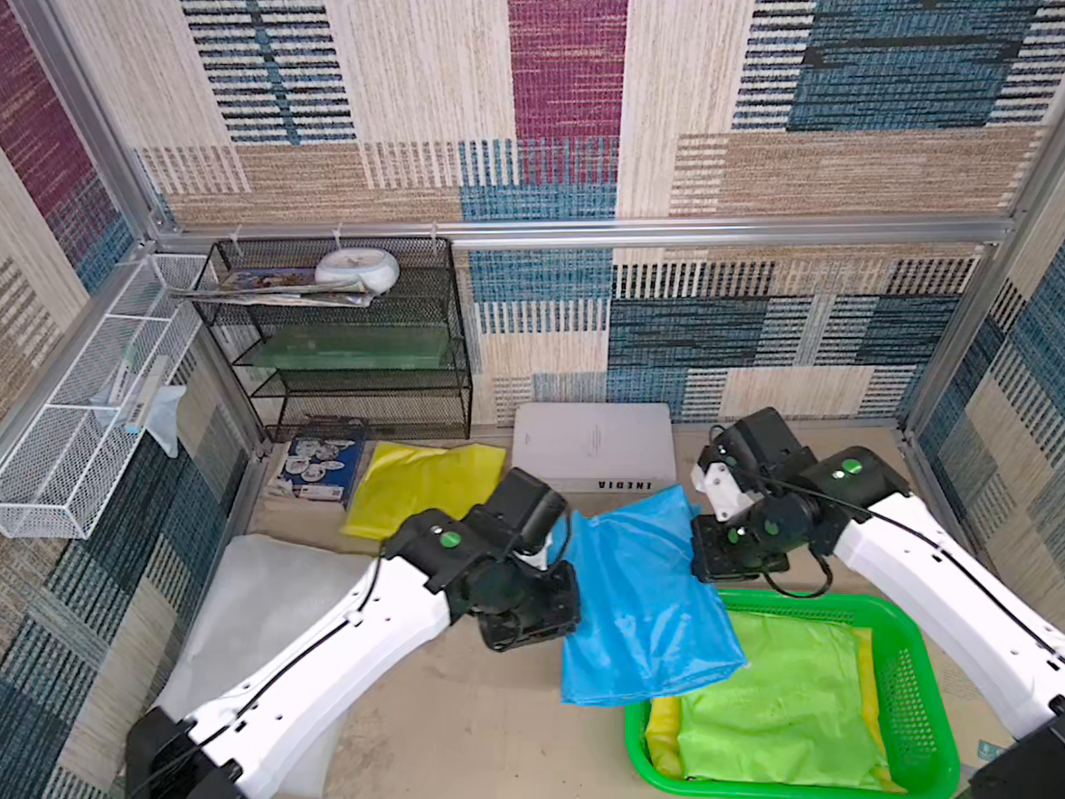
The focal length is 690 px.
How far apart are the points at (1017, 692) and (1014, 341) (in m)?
0.745
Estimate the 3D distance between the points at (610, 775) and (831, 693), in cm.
29.2
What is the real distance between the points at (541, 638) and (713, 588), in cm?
21.5
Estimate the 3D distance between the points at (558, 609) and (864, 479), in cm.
29.9
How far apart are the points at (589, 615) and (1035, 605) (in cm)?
66.8
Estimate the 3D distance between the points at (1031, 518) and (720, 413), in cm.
50.2
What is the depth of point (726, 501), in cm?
72.3
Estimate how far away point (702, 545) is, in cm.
68.9
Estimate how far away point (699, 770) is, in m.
0.789
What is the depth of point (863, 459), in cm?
55.7
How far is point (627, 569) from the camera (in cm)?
81.3
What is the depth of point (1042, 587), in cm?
95.3
